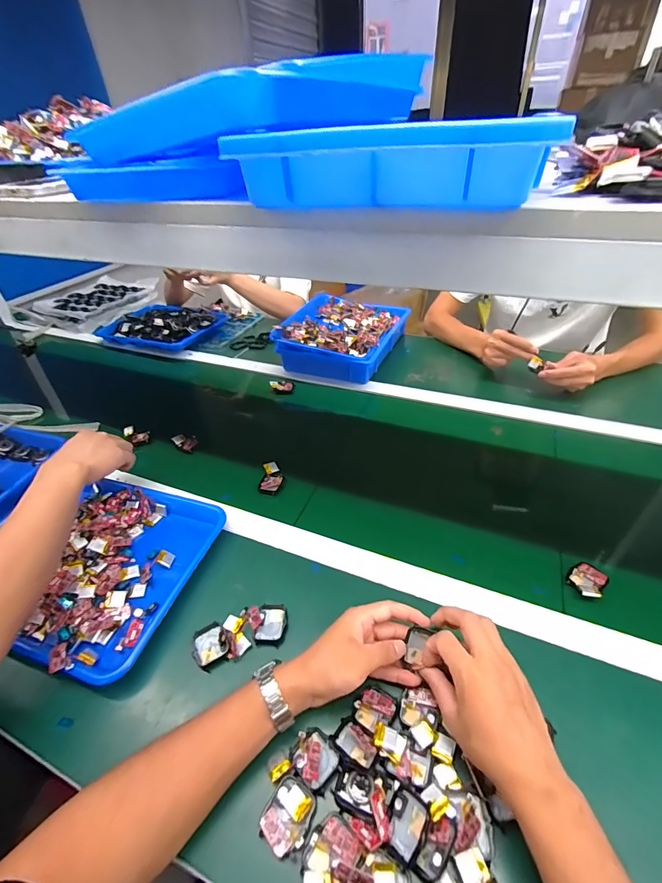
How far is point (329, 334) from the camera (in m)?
0.98
